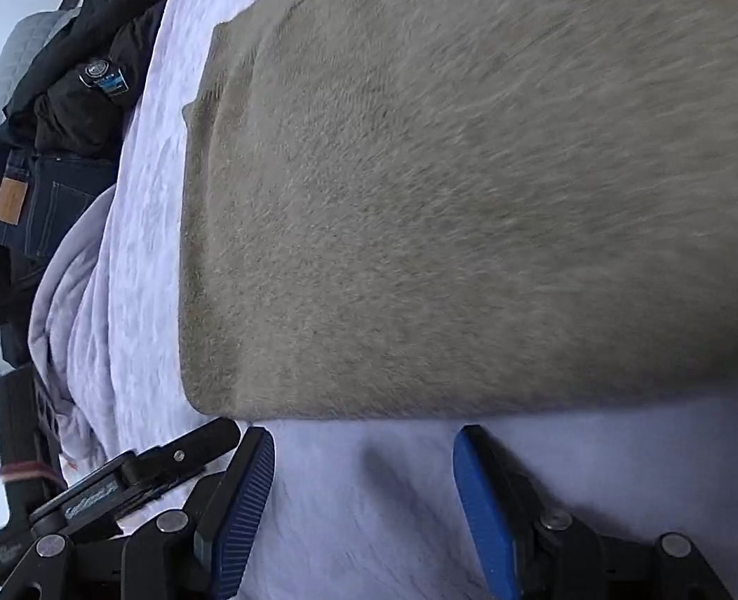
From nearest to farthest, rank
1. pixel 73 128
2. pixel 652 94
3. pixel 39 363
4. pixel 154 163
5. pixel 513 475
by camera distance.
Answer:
pixel 652 94, pixel 513 475, pixel 154 163, pixel 73 128, pixel 39 363

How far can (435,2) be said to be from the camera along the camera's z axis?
0.388ft

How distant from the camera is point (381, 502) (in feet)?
0.459

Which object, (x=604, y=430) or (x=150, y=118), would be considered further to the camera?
(x=150, y=118)

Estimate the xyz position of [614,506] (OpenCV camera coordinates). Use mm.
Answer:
(56, 46, 78)

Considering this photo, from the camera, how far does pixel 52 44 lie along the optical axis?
50.1 centimetres

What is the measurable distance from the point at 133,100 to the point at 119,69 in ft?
0.241

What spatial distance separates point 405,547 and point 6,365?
1.290m

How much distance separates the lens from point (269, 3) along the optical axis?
0.220 metres

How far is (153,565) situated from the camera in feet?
0.191

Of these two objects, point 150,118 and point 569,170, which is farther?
point 150,118

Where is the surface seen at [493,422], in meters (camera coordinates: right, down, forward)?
(0.033, 0.032, 0.107)

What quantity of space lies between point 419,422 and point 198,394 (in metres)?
0.167

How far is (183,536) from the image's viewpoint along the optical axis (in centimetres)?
6.9

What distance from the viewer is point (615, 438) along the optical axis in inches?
3.16

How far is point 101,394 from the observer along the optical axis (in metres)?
0.667

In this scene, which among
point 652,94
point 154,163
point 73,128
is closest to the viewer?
point 652,94

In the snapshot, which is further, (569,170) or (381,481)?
(381,481)

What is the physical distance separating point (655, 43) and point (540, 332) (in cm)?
7.3

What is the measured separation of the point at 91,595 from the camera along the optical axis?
0.057 meters

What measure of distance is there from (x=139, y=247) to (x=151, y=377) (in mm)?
170

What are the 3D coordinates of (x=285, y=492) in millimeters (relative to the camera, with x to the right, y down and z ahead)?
(-41, 95, 196)

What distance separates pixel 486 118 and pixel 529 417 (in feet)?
0.256
